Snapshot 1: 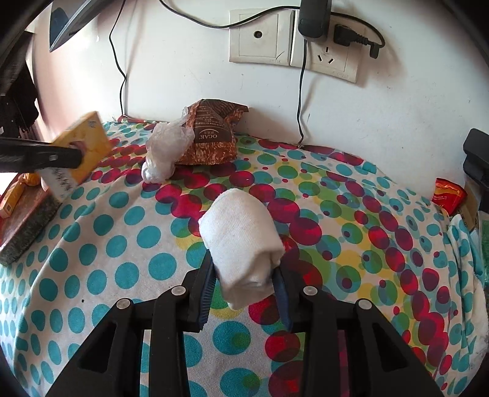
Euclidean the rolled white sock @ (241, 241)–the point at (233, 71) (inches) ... 9.6
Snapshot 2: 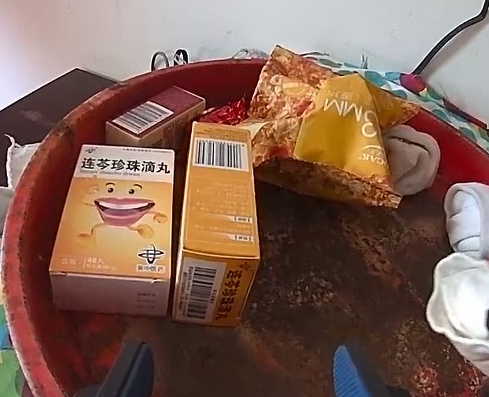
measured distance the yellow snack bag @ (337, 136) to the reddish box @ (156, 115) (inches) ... 4.2
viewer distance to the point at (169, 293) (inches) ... 7.0
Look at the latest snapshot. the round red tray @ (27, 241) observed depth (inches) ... 6.3
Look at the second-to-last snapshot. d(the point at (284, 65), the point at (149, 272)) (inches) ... 10.6
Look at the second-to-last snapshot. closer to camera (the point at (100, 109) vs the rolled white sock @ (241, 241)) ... rolled white sock @ (241, 241)
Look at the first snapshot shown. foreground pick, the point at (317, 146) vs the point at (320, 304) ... point at (320, 304)
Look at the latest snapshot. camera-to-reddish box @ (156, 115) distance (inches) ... 9.8
